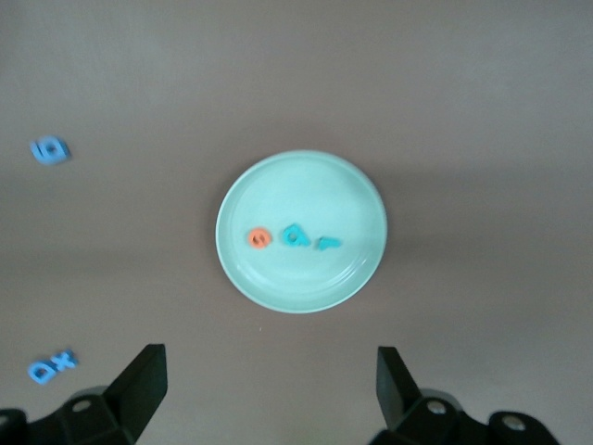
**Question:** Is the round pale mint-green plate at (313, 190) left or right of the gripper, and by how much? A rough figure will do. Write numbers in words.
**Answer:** Right: thirty-one millimetres

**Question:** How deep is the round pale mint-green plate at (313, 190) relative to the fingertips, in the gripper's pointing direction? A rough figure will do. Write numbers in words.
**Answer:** Two hundred sixty-eight millimetres

